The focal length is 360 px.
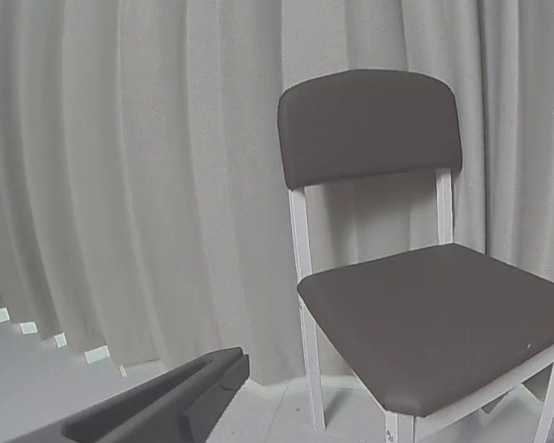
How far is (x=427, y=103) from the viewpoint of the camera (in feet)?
2.120

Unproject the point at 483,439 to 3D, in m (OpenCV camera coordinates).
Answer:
(0.419, 0.514, 0.670)

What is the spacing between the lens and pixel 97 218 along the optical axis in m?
0.977

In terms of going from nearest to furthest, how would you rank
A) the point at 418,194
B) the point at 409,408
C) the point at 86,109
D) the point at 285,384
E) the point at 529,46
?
the point at 409,408 → the point at 529,46 → the point at 418,194 → the point at 86,109 → the point at 285,384

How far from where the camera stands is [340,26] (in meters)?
0.684

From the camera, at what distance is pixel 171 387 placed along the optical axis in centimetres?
8.5

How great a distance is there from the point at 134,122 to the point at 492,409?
1075 mm

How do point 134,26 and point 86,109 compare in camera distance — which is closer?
point 134,26

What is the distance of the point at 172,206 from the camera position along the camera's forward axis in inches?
36.33

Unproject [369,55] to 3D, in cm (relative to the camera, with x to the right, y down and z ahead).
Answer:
(18.0, -34.9, 70.0)

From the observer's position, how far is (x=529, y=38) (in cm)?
49.2

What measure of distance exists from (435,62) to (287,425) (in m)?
0.914

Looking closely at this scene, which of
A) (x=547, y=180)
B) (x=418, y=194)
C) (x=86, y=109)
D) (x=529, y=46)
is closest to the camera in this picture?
(x=529, y=46)

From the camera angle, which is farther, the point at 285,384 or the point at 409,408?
the point at 285,384

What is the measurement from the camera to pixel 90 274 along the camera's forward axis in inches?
40.52

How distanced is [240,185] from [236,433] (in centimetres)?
59.2

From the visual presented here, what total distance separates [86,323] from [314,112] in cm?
101.4

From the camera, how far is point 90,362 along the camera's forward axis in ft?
3.859

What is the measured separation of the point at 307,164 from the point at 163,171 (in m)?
0.419

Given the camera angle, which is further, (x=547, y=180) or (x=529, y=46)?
(x=547, y=180)

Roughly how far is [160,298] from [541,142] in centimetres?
97.0

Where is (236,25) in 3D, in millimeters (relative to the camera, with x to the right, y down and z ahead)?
(-105, -399, 714)

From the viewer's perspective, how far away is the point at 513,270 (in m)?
0.542
